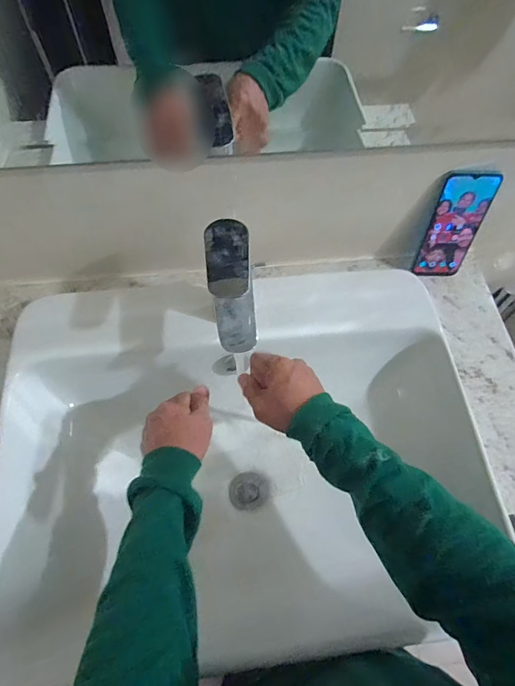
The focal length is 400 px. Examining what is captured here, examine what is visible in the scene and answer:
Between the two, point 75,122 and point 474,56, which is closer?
point 75,122

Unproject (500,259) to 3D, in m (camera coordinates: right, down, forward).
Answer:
(0.451, -0.151, 0.749)

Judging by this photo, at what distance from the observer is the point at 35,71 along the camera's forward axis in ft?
3.082

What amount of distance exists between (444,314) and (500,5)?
5.375ft

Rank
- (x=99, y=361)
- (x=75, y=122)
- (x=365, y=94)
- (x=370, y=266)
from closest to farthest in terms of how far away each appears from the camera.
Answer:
1. (x=99, y=361)
2. (x=370, y=266)
3. (x=75, y=122)
4. (x=365, y=94)

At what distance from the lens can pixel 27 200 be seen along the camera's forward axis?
0.580 meters

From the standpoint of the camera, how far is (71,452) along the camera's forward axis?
0.531 m

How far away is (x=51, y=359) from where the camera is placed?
1.740 feet

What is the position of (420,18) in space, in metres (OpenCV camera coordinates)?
(0.686, -1.352, 1.765)

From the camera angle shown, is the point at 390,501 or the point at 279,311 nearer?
the point at 390,501

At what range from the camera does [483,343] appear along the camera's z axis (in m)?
0.584

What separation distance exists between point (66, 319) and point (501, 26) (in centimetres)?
194.4

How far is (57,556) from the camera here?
0.466 meters

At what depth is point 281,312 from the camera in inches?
22.19

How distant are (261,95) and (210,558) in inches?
26.99

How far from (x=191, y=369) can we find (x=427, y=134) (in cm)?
203.8

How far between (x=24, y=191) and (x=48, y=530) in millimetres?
450

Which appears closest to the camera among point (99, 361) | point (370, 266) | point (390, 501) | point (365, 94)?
point (390, 501)

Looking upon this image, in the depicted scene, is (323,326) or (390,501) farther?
(323,326)

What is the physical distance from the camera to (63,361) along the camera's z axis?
0.537m

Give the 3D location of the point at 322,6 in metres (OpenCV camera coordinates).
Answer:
(0.110, -0.565, 0.715)

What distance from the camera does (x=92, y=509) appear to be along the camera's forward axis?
514 mm

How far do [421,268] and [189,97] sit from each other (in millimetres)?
409
